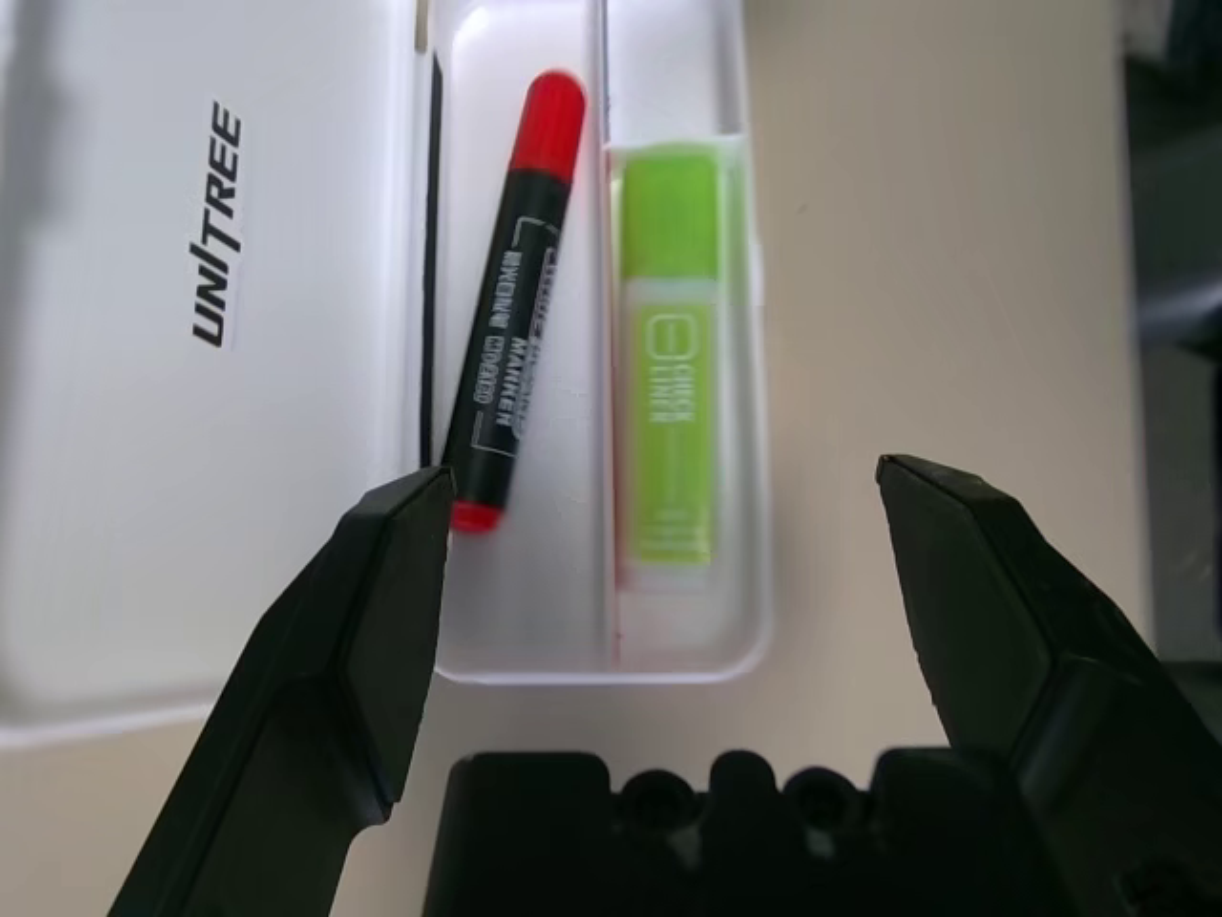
length (the lime-green highlighter) ... 11.3 cm
distance between the red-ended pen located at (516, 291) and the lime-green highlighter located at (669, 191) ... 4.8 cm
the lime-green highlighter - width ... 2.3 cm
breadth of the red-ended pen ... 1.7 cm
